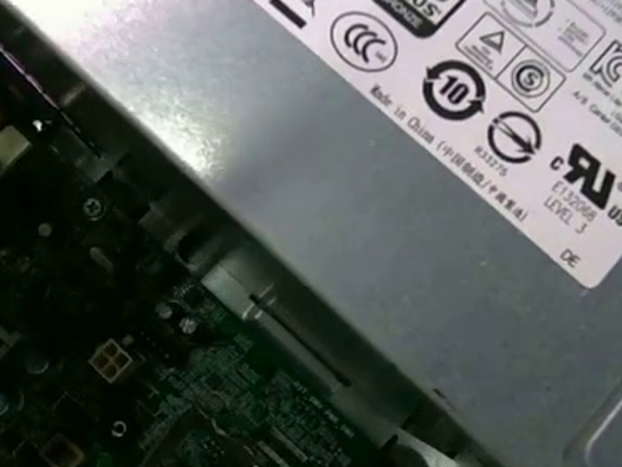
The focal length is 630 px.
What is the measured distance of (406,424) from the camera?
0.21 m

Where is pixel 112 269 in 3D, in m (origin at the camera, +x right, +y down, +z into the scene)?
(-0.064, 0.012, 0.208)

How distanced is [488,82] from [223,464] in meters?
0.16

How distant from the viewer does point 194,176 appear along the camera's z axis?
0.222 ft

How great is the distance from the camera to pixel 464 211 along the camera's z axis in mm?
66

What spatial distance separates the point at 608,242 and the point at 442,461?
158 millimetres

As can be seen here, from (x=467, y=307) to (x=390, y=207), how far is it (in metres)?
0.01

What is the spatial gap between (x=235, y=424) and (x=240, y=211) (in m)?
0.15

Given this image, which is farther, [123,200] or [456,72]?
[123,200]

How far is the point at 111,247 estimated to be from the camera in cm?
21.0

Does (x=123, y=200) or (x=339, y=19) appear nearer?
(x=339, y=19)

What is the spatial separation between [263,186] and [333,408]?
0.481ft

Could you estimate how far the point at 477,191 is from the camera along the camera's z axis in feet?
0.22

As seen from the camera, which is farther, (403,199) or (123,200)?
(123,200)

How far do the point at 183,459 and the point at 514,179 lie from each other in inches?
6.36

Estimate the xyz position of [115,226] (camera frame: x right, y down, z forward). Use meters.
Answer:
(-0.064, -0.002, 0.212)

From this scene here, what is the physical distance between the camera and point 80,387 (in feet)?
0.66

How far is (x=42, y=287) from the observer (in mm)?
206

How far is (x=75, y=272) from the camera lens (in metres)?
0.21

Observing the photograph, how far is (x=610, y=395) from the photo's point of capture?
2.45 inches

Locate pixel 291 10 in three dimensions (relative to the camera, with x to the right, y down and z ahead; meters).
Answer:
(-0.002, -0.024, 0.071)
